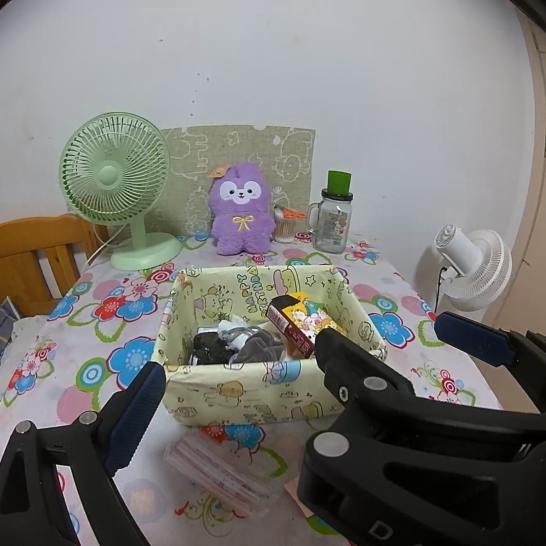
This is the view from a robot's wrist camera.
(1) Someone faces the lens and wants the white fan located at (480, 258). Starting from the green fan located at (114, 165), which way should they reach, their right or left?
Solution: Left.
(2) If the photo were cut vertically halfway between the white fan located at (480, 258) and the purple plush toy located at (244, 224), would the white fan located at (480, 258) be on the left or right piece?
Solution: Right.
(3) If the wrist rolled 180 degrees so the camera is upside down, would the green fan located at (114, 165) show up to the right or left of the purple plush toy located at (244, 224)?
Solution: Right.
